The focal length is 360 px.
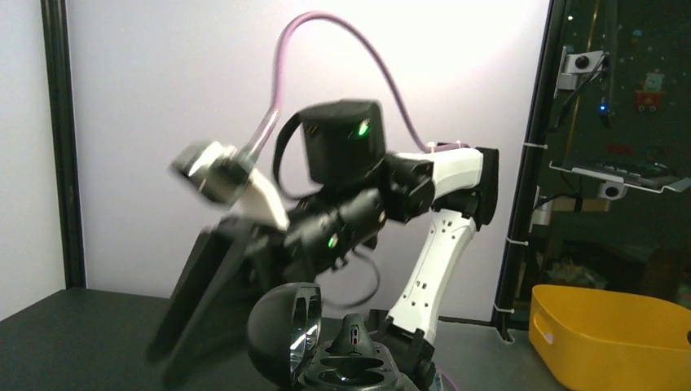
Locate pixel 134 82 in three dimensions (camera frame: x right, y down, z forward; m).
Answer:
(-0.460, -0.248, 0.753)

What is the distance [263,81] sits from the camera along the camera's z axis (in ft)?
2.40

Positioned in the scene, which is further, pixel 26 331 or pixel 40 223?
pixel 40 223

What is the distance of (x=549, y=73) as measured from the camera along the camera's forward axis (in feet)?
2.23

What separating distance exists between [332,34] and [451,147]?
0.35m

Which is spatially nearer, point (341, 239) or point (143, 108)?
point (341, 239)

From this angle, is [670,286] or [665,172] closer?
[665,172]

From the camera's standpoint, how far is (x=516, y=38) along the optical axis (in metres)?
0.69

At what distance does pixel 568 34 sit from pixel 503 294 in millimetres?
541

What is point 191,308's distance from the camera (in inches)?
9.35

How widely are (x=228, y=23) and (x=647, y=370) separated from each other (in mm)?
976

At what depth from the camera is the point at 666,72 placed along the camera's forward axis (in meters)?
2.23

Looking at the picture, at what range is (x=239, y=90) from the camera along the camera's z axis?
73.8 centimetres

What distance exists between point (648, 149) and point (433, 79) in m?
2.45

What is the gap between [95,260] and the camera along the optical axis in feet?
2.76

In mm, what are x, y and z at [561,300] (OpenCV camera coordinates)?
(452, 217, 748)

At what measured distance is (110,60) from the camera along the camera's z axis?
747 mm

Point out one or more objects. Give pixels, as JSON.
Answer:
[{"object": "yellow bin", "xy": [610, 334]}, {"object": "case", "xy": [350, 370]}]
